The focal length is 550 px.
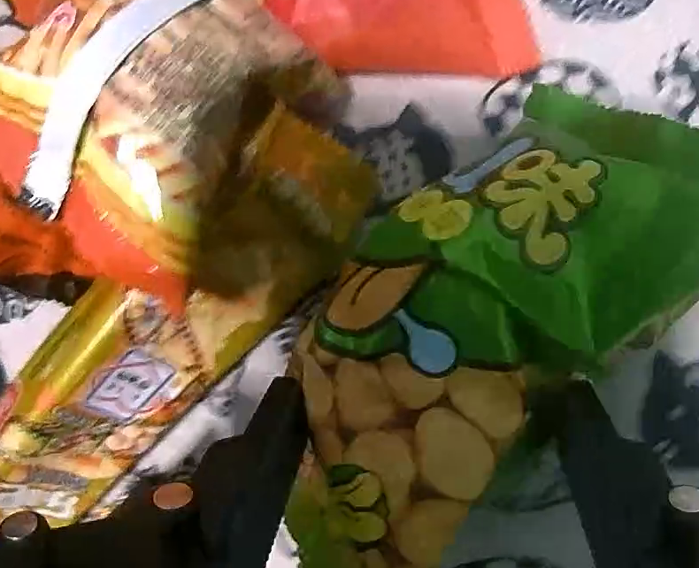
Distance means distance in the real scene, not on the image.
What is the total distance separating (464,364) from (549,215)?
0.031 meters

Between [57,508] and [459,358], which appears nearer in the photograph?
[459,358]

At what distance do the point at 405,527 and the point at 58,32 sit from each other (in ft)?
0.390

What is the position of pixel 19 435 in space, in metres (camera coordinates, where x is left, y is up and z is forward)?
(0.090, -0.041, 0.124)

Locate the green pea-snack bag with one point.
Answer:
(526, 287)

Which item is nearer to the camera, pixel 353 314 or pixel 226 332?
pixel 353 314

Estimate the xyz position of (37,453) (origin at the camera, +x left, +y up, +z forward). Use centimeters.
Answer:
(8.8, -4.7, 12.8)

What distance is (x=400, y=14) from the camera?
0.138m

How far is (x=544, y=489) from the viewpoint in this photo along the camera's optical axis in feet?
0.422

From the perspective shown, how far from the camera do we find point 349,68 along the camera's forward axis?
15.4cm

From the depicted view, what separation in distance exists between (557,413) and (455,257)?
0.037 metres

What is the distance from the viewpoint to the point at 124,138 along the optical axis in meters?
0.095

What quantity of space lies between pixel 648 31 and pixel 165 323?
15.9 cm

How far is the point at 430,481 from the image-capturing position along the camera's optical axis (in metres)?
0.091

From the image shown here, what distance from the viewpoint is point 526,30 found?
0.140 meters

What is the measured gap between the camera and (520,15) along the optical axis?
0.139 meters

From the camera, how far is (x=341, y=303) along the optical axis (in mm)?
109
